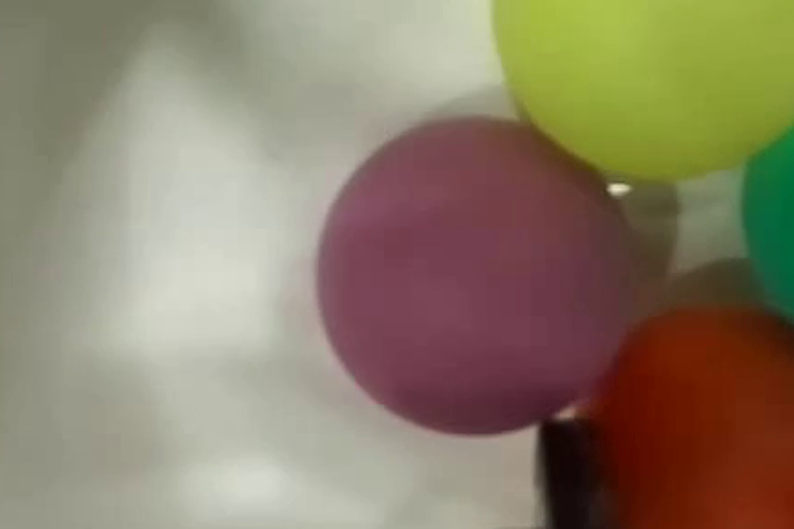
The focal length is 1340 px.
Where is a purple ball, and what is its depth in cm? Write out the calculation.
Pixel: (476, 246)
Endpoints: (342, 188), (604, 368)
Apparent size = sqrt((604 - 342)^2 + (368 - 188)^2) = 318 px
Real size: about 3.8 cm
Depth = focal length * real size / apparent size = 1340 * 3.8 / 318 = 16.0 cm
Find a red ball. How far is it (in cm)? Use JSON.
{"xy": [729, 416], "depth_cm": 15.7}
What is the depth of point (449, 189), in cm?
15.6
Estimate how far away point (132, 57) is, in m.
0.158
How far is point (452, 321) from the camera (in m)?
0.155
